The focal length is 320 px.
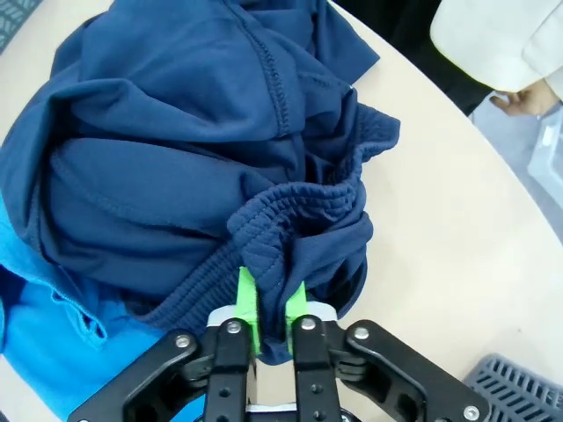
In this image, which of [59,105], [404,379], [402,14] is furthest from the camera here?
[402,14]

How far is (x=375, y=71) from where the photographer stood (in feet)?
0.758

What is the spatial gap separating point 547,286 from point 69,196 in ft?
1.267

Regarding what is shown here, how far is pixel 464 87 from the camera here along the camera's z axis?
395mm

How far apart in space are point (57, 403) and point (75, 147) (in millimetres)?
162

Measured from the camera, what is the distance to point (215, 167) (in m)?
0.137

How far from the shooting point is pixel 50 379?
0.152 meters

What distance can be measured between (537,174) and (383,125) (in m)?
1.409

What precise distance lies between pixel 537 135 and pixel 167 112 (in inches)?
64.20

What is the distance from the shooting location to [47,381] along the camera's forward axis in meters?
0.151

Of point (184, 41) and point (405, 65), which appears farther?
point (405, 65)

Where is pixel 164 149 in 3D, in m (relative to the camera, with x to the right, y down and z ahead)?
(-0.051, -0.031, 0.133)

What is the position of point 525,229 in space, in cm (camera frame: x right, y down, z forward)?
(22.2, 0.8, 23.2)

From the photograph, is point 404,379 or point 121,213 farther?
point 121,213

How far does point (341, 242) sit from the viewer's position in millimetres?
136

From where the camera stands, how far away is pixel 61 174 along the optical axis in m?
0.128

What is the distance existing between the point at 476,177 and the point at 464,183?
0.047 feet

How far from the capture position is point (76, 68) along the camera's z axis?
15.0 cm

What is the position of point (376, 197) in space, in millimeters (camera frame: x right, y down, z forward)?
(72, -18, 233)

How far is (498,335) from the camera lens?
0.765ft

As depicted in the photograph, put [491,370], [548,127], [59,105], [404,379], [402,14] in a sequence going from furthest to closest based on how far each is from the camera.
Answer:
[548,127] → [402,14] → [491,370] → [59,105] → [404,379]

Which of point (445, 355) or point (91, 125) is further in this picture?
point (445, 355)

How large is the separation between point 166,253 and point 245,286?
44 mm
